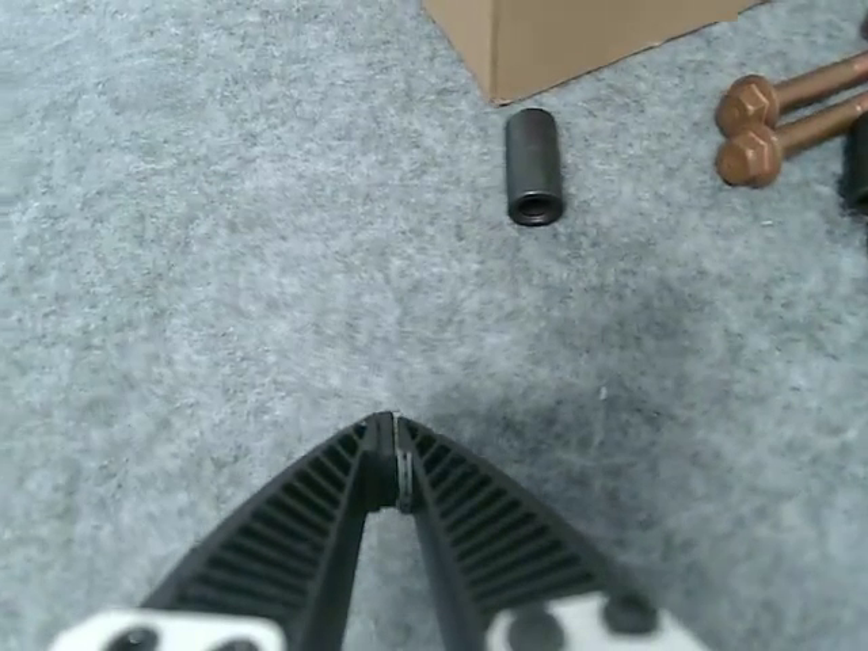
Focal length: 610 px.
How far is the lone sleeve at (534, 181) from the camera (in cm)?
19.8
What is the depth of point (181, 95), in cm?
23.6
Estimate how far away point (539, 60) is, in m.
0.205
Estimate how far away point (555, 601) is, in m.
0.078
